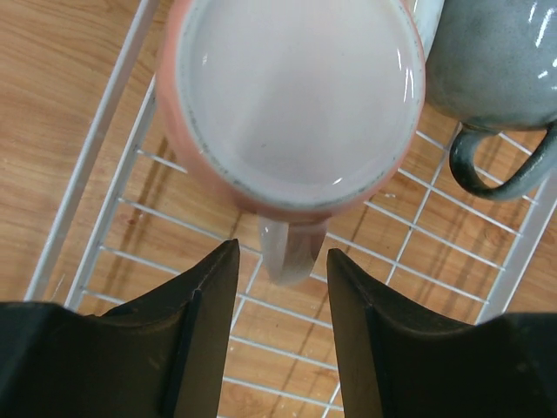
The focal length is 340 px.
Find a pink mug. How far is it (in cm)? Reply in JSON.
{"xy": [296, 96], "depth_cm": 9.3}
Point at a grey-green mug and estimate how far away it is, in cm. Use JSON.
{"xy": [496, 61], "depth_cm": 13.5}
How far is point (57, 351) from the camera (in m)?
0.038
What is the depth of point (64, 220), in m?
0.206
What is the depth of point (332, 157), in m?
0.099
